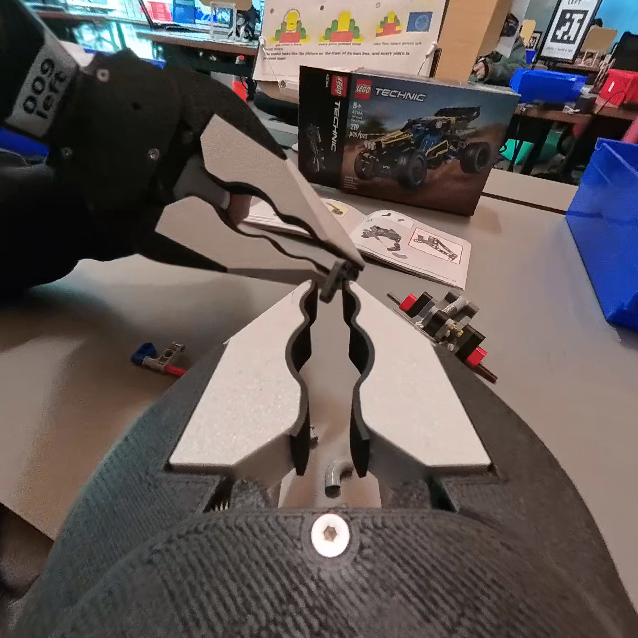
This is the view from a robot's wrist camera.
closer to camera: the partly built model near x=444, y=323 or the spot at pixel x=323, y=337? The partly built model near x=444, y=323
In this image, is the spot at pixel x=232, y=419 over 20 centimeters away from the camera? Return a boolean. False
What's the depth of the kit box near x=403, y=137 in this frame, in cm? Approximately 39.3 centimeters
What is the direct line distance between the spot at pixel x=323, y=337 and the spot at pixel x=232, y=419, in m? Approximately 0.177 meters
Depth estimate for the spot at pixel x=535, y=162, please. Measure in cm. Approximately 165.1 centimeters
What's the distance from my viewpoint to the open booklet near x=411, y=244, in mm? Approximately 352 millimeters
